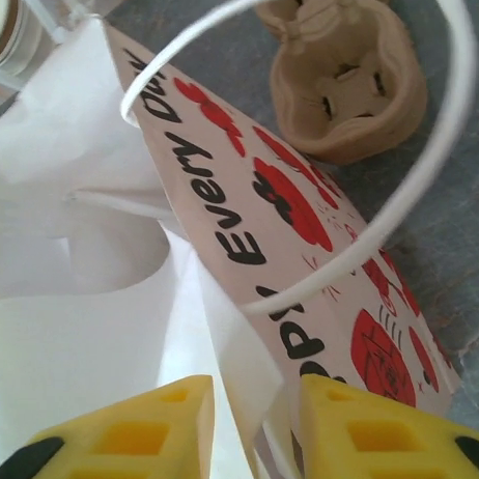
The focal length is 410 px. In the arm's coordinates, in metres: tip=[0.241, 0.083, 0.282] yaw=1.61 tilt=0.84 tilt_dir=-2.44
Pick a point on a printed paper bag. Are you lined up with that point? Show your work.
Printed paper bag: pixel (264, 217)
Spot straight below the gripper: (260, 391)
Error right in the image ~ -0.030 m
Error up in the image ~ 0.055 m
Image right, in the arm's axes = (cos(yaw), sin(yaw)) = (cos(1.61), sin(1.61)) = (-0.039, 0.999)
Image up, in the arm's axes = (-sin(yaw), cos(yaw)) = (-0.999, -0.039)
Move = error right * image right + error up * image up = -0.030 * (-0.039, 0.999) + 0.055 * (-0.999, -0.039) = (-0.054, -0.032) m
Target = tip + move = (0.241, 0.083) + (-0.054, -0.032) = (0.187, 0.051) m
Distance to move = sqrt((-0.054)**2 + (-0.032)**2) = 0.063 m
Lined up (within 0.02 m)? 0.063 >= 0.02, so no
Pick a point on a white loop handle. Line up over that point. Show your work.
White loop handle: pixel (462, 73)
Spot straight below the gripper: (260, 391)
Error right in the image ~ 0.026 m
Error up in the image ~ 0.208 m
Image right, in the arm's axes = (cos(yaw), sin(yaw)) = (cos(1.61), sin(1.61)) = (-0.039, 0.999)
Image up, in the arm's axes = (-sin(yaw), cos(yaw)) = (-0.999, -0.039)
Move = error right * image right + error up * image up = 0.026 * (-0.039, 0.999) + 0.208 * (-0.999, -0.039) = (-0.209, 0.018) m
Target = tip + move = (0.241, 0.083) + (-0.209, 0.018) = (0.032, 0.101) m
Distance to move = sqrt((-0.209)**2 + 0.018**2) = 0.210 m
Already lined up (within 0.02 m)? 0.210 >= 0.02, so no
